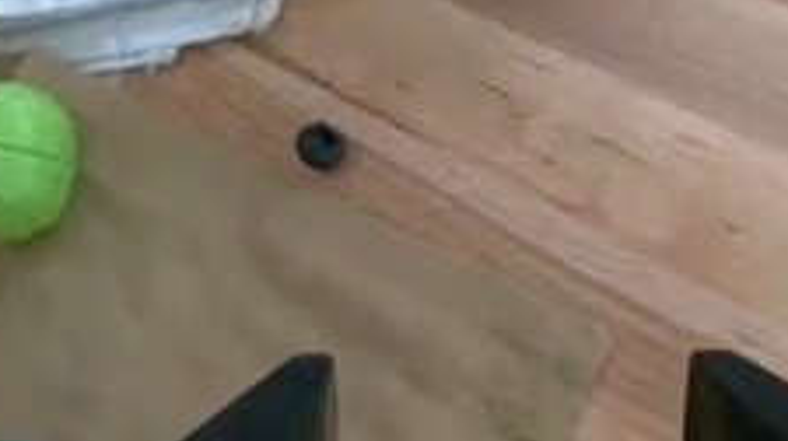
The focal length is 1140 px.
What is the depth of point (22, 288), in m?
0.378
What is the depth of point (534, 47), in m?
0.365
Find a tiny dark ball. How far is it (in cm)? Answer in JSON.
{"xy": [320, 145], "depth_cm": 36.5}
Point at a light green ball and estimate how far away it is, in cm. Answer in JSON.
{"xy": [1, 131], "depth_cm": 36.0}
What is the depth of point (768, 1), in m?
0.350
